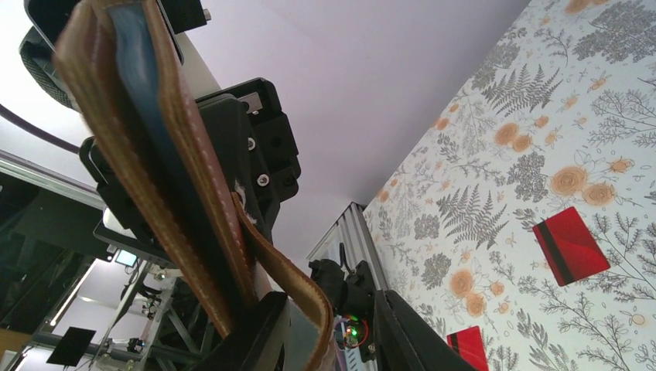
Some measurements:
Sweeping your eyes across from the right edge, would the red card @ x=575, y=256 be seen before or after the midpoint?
Before
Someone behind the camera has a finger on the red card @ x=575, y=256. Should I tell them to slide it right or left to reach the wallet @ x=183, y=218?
Left
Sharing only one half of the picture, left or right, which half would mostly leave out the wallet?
Right
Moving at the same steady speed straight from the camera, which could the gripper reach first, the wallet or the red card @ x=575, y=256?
The wallet
